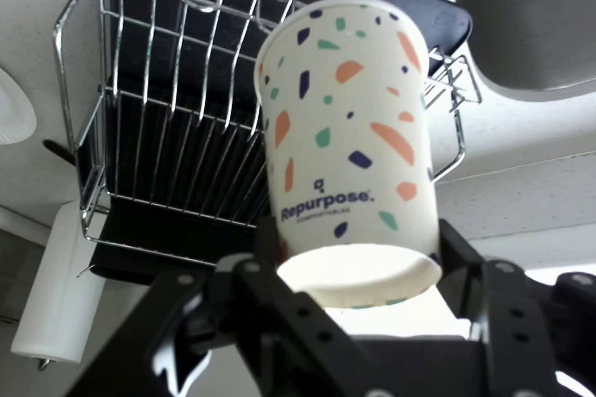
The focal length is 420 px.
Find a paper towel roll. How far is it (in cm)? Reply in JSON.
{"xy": [62, 289], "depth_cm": 77.1}
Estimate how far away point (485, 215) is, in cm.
60.2
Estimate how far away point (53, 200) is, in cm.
86.4
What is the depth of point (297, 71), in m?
0.165
